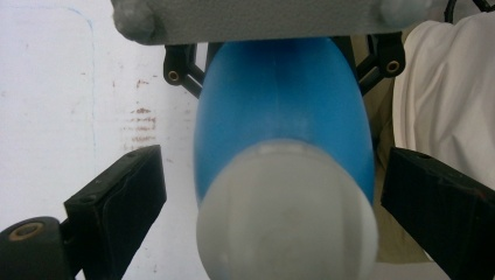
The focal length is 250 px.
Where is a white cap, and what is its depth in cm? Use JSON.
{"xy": [287, 224], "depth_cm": 6.2}
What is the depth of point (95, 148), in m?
0.309
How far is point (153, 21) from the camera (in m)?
0.055
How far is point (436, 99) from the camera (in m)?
0.326
